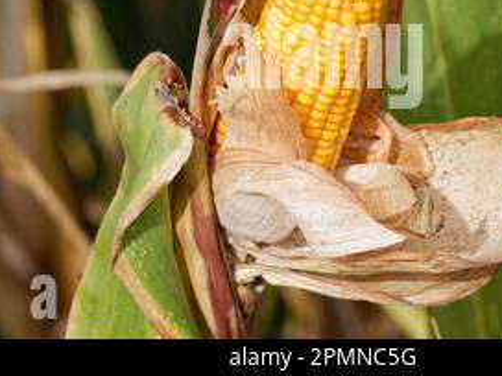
depth at the sunlit leaf at column 139, row 220:
119.9 centimeters
direct distance the sunlit leaf at column 139, row 220–the dried corn husk at column 371, row 190:
13.7 centimeters
